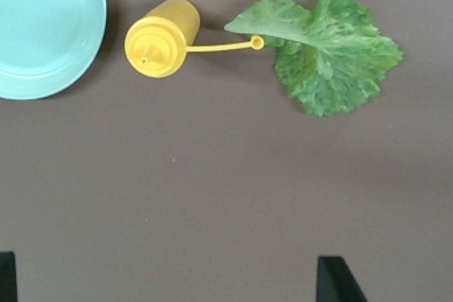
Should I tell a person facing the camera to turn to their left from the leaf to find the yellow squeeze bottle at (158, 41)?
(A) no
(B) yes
A
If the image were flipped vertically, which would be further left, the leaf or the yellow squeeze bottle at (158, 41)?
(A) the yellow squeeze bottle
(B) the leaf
A
